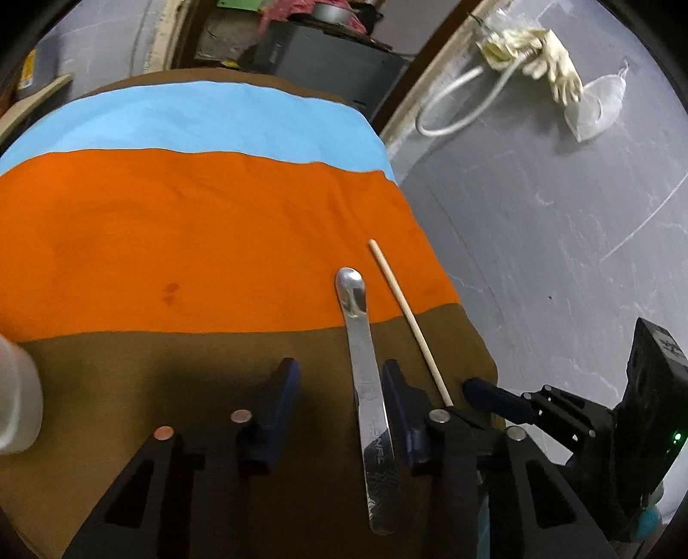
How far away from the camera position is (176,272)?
123mm

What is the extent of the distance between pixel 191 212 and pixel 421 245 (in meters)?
0.201

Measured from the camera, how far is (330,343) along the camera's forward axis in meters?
0.145

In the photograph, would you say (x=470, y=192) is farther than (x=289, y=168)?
Yes

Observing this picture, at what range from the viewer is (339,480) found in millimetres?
107

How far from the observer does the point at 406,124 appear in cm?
67.4

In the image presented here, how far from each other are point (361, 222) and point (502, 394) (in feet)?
0.570

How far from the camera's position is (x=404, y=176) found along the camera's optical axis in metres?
0.861

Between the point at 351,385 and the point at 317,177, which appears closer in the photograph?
the point at 351,385

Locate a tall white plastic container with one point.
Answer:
(17,409)

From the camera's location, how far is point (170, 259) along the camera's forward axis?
12.4 centimetres

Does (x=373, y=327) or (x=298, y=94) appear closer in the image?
(x=373, y=327)

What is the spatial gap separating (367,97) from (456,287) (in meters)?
0.881

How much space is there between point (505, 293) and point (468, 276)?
13.2 centimetres

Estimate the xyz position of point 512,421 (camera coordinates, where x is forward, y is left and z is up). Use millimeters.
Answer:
(141, -120, -85)

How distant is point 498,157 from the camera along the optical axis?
0.549m

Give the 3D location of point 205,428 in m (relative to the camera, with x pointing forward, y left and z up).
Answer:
(0.069, 0.043, -0.041)

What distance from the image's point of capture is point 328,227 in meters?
0.193
